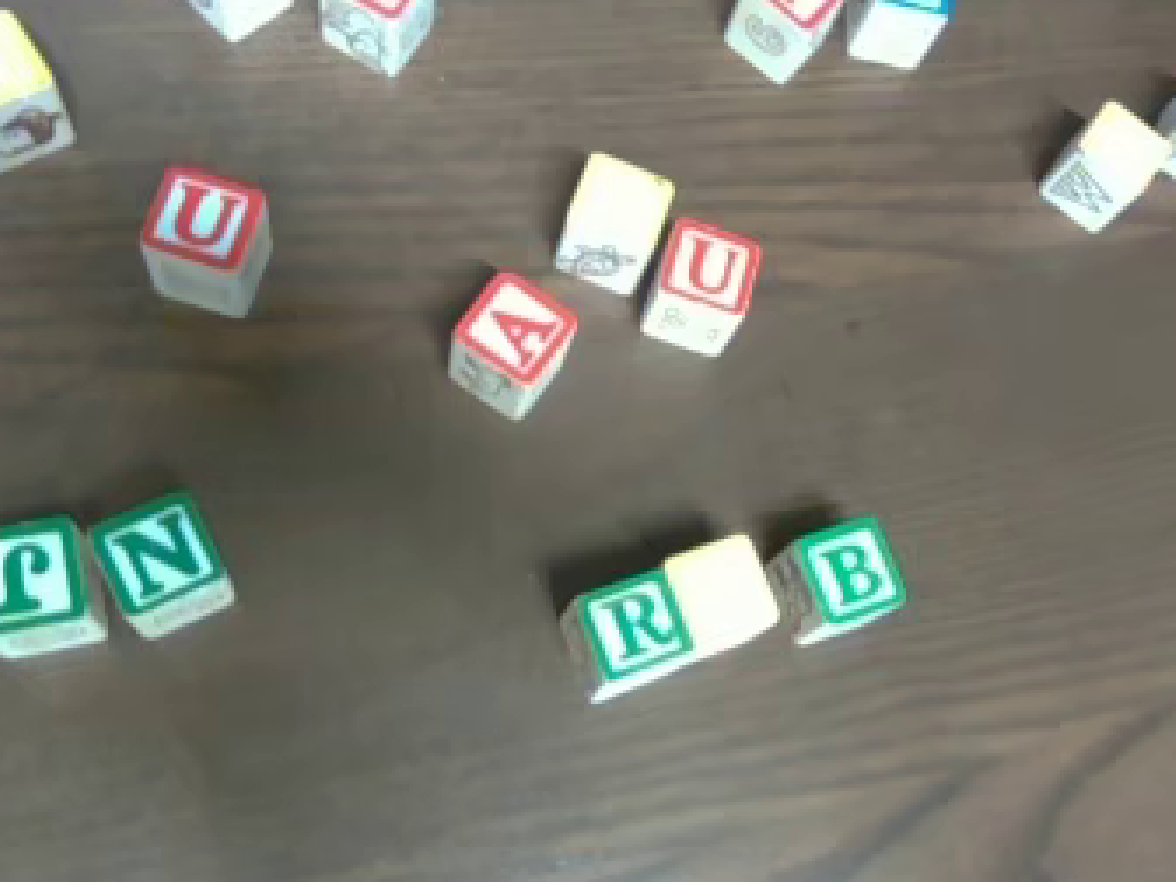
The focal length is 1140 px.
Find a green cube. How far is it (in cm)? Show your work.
Position in the image: (159, 558)
Endpoints: (137, 508), (188, 623)
Apparent span = √((188 - 137)² + (623 - 508)²) = 126 px
Physical span ≈ 3.6 cm
Depth = focal length × physical span / apparent span = 1140 × 3.6 / 126 = 32.6 cm
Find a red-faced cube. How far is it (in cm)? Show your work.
Position in the image: (204, 236)
Endpoints: (187, 301), (228, 178)
Apparent span = √((228 - 187)² + (301 - 178)²) = 130 px
Physical span ≈ 4.0 cm
Depth = focal length × physical span / apparent span = 1140 × 4.0 / 130 = 35.1 cm
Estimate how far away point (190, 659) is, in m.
0.341
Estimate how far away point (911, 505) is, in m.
0.405
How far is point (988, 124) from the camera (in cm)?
45.6
